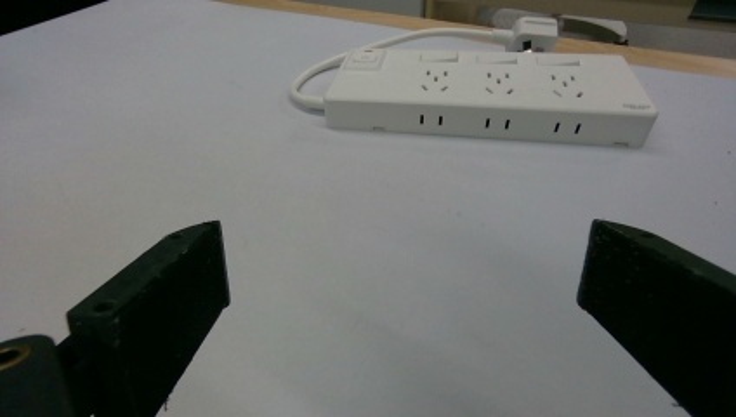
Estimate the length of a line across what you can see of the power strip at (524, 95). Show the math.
Physical span: about 20.9 cm
Opposite edges: (333, 83), (651, 103)
Apparent span = sqrt((651 - 333)^2 + (103 - 83)^2) = 319 px
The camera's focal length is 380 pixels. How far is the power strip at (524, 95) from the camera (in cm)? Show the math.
Distance from the camera = focal length * physical span / apparent span = 380 * 20.9 / 319 = 24.9 cm
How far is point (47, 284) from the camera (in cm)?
19.3
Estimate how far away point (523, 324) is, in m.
0.162
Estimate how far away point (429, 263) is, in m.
0.188
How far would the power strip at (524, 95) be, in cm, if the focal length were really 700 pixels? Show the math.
Distance from the camera = focal length * physical span / apparent span = 700 * 20.9 / 319 = 45.9 cm
